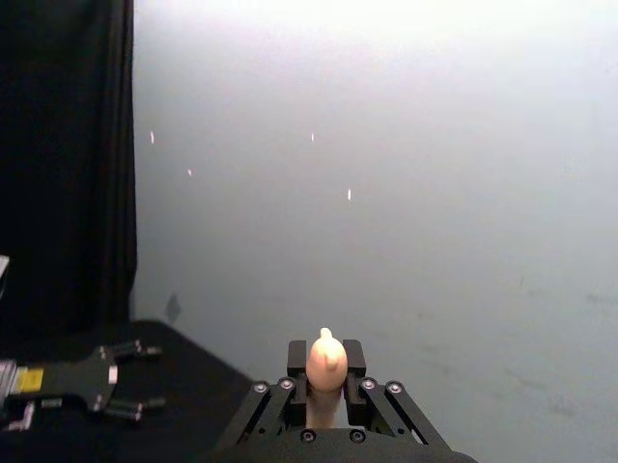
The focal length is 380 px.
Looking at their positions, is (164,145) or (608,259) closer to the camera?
(608,259)

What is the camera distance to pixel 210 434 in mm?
540

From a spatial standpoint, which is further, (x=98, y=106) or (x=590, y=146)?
(x=98, y=106)

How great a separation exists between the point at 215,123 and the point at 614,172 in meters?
0.635

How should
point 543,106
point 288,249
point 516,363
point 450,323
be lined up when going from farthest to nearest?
1. point 288,249
2. point 450,323
3. point 516,363
4. point 543,106

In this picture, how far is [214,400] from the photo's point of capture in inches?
24.45

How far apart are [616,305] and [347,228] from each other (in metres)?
0.313

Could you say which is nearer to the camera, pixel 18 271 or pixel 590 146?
pixel 590 146

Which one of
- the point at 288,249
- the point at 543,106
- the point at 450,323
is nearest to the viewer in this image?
the point at 543,106

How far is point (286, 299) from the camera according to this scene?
64.0 centimetres

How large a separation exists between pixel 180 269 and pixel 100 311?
29.3 centimetres

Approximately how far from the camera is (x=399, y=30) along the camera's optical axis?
0.478 metres

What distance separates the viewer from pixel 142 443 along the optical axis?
51.0 cm

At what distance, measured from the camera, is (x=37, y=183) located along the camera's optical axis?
0.893 m

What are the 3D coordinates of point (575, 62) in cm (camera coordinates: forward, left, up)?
(35.8, -25.4, 16.1)

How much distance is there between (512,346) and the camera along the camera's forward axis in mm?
407

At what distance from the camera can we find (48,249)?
0.924 metres

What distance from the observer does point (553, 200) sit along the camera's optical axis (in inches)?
14.76

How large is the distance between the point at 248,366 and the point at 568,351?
522 millimetres

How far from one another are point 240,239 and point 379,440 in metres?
0.636

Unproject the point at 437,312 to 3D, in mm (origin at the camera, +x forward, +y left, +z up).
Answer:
(462, -159, -98)

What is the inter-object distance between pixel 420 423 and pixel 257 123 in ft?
2.025

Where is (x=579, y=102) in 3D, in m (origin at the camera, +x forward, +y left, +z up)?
(0.357, -0.258, 0.123)
